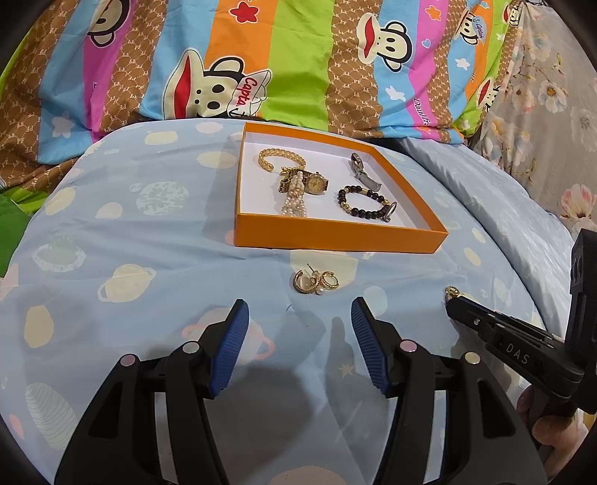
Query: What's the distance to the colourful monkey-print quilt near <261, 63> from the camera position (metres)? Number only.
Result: 0.360
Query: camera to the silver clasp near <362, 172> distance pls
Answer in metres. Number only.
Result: 0.296
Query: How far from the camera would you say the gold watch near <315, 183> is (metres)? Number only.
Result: 0.236
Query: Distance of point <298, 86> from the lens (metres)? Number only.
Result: 0.410
